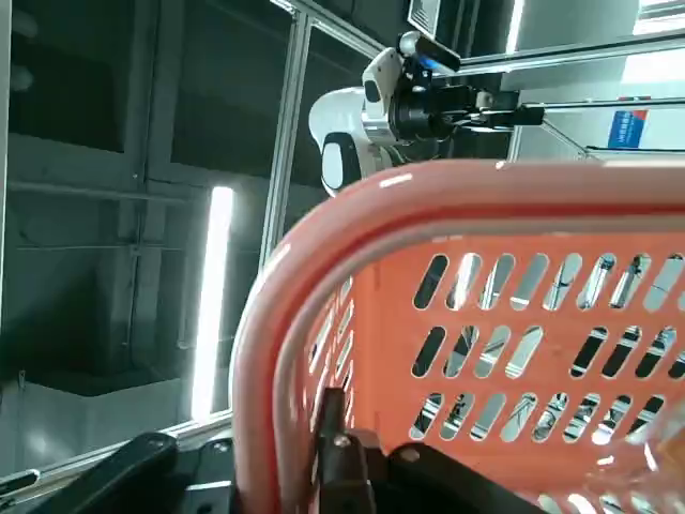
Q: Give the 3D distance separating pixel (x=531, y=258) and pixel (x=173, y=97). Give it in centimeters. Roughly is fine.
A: About 289cm
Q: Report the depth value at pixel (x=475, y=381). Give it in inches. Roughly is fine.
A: About 9in
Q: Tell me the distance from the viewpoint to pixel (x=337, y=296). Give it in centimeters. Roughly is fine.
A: About 17cm
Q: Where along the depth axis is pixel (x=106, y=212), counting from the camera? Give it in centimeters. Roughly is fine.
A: About 251cm
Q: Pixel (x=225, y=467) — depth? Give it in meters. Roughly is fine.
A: About 0.10m
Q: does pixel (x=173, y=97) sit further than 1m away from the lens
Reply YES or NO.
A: YES
